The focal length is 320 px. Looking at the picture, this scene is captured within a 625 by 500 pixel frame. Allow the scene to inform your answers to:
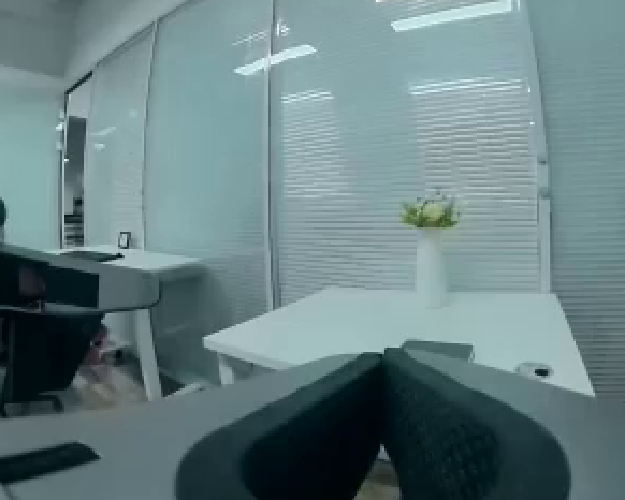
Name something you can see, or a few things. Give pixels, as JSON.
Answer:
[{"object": "notebook", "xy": [439, 348]}]

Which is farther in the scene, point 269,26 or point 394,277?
point 269,26

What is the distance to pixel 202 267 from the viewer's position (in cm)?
172.9

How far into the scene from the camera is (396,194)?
1075mm

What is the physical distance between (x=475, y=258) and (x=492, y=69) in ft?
2.063

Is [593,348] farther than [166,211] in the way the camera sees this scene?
No

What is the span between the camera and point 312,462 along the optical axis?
3.17 inches

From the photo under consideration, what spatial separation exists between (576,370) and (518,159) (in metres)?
0.665

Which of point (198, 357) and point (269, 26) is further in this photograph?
point (198, 357)

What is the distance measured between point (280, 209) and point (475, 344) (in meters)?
0.976

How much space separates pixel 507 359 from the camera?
51.6cm

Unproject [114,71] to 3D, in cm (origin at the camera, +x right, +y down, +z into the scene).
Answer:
(-169.5, -136.1, 231.3)

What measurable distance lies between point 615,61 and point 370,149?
34.85 inches

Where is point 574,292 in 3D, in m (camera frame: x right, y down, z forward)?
(0.773, 0.163, 0.784)

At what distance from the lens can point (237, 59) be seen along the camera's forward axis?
1.458 metres

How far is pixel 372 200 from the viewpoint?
1129mm

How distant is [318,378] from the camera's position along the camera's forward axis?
0.099 metres

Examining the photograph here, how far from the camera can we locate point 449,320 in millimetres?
755
